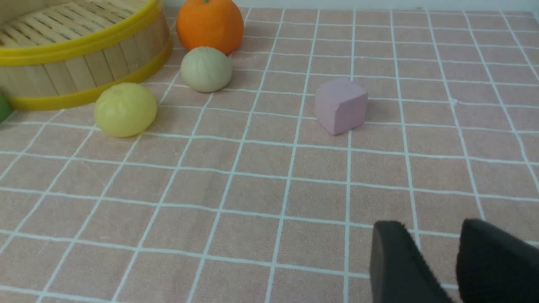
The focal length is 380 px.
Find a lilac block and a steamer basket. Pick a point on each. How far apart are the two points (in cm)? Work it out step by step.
Lilac block: pixel (341, 104), depth ~ 32.6 cm
Steamer basket: pixel (84, 63), depth ~ 37.5 cm
Gap in the image plane ~ 24.8 cm
Depth gap = 37.5 - 32.6 = 4.9 cm
Distance = sqrt(gap in the image plane**2 + depth gap**2) = sqrt(24.8**2 + 4.9**2) = 25.3 cm
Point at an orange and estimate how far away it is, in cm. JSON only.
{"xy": [209, 25], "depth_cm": 42.3}
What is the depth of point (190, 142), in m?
0.356
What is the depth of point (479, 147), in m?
0.325
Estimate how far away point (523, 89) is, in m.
0.380
